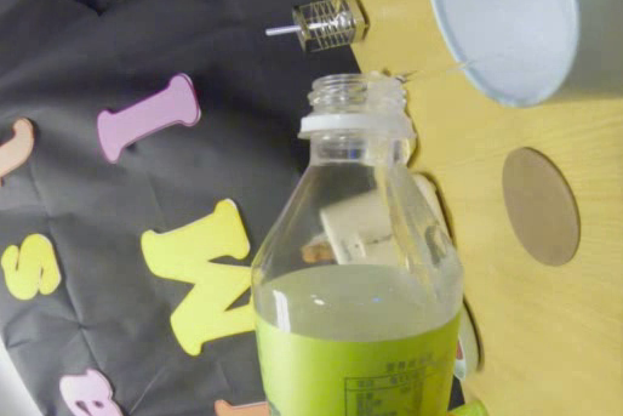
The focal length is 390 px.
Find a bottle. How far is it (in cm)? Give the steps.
Location: (356, 268)
Edges: (257, 316), (457, 316)
Span in the image = 457 − 257 = 200 px
True span ≈ 5.3 cm
Depth = focal length × true span ÷ span in the image = 390 × 5.3 ÷ 200 = 10.3 cm
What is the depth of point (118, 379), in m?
0.843
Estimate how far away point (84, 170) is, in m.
0.752
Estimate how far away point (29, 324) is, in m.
0.811
